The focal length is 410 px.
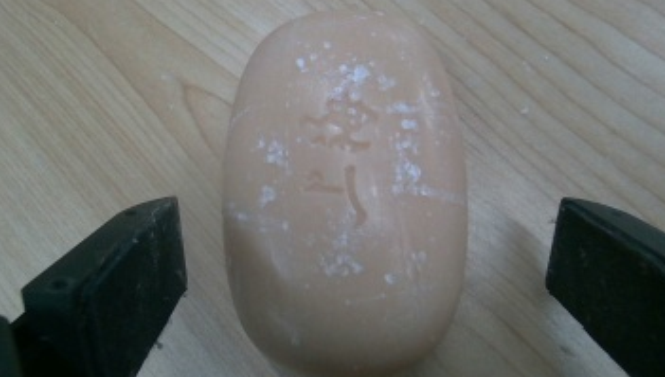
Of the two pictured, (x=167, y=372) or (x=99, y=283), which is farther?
(x=167, y=372)

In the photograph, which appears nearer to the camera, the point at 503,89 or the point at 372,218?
the point at 372,218

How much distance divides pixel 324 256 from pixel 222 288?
4.1cm

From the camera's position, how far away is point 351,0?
0.130m

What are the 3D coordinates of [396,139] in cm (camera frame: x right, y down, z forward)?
(1.4, -1.1, 9.0)

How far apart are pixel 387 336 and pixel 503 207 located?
5.0 cm

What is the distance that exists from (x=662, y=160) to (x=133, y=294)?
0.429ft

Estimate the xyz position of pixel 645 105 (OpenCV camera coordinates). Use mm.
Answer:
(86, -23, 113)

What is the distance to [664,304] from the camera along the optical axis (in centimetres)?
6.3

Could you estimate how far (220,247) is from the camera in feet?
0.374

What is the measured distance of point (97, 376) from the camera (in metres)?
0.062

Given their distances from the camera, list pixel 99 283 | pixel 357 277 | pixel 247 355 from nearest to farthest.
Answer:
pixel 99 283, pixel 357 277, pixel 247 355

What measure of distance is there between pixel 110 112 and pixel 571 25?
0.142 m

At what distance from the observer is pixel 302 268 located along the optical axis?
84 mm

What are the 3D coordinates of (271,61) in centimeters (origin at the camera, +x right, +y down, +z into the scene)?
(-1.5, -3.0, 9.9)

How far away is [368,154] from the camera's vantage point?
3.49 inches

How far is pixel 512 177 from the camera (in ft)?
0.365

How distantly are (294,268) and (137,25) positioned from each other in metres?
0.104

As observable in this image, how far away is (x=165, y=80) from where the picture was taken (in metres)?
0.129

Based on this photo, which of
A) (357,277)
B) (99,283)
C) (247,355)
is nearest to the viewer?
(99,283)

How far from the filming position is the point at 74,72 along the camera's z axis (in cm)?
13.4

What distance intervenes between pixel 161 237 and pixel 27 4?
0.390 ft

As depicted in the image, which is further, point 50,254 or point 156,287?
point 50,254
